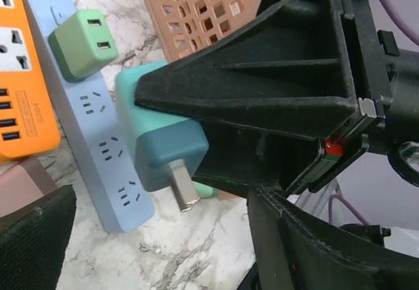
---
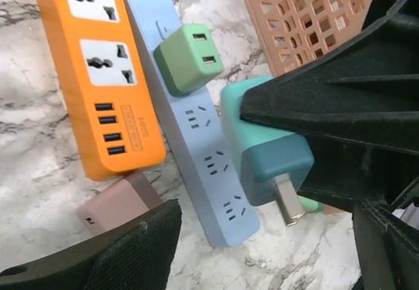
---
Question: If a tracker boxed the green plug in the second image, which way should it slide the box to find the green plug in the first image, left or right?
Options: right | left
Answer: left

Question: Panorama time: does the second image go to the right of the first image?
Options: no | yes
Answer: no

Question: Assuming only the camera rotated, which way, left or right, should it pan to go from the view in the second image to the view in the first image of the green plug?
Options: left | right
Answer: right

